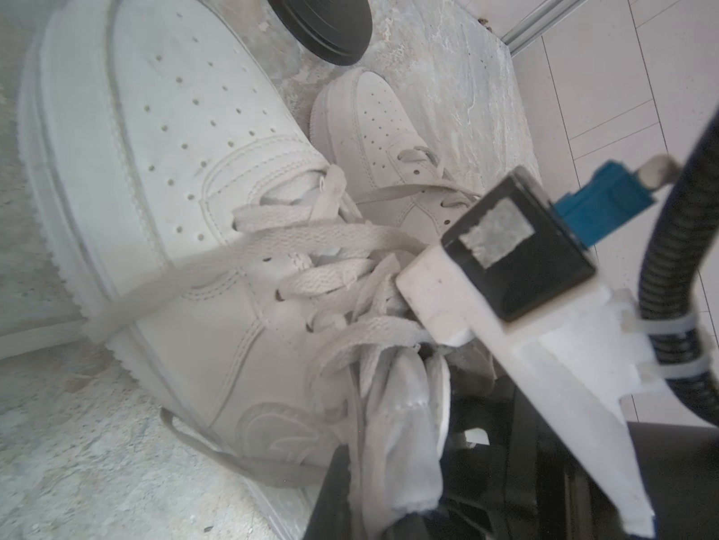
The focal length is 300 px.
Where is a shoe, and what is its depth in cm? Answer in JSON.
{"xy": [213, 242], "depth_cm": 10.8}
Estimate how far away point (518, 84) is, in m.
0.577
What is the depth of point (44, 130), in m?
0.085
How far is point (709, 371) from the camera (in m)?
0.074
